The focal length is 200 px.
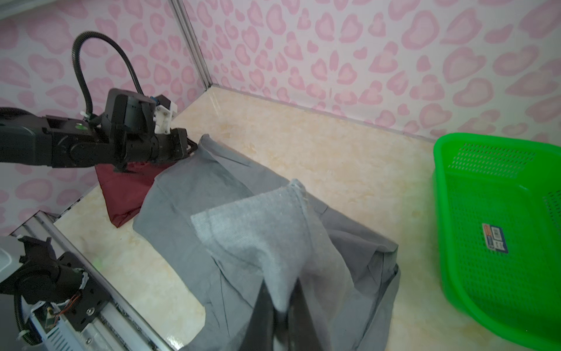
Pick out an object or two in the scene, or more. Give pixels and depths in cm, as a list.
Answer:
- green basket (485, 274): 37.2 cm

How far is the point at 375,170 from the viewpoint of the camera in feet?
1.76

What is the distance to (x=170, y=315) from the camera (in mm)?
398

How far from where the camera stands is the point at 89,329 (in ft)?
1.30

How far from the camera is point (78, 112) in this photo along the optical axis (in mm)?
599

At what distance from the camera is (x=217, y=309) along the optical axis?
39.3 cm

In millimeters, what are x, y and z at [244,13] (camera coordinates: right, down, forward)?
(-112, -492, 631)

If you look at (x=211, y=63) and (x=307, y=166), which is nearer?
(x=307, y=166)

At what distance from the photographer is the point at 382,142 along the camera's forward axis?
59.0 cm

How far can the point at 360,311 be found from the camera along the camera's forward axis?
36.0 cm

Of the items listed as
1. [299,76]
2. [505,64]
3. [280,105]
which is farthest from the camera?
[280,105]

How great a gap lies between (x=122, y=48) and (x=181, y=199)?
0.52 metres

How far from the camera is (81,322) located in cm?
40.1

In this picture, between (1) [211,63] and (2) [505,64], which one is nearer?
(2) [505,64]

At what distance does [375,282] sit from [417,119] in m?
0.47

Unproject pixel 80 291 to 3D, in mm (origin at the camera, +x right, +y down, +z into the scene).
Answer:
(-434, 236, 428)

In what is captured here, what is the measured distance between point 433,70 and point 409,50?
7.6 centimetres

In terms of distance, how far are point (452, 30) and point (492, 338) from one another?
556 millimetres
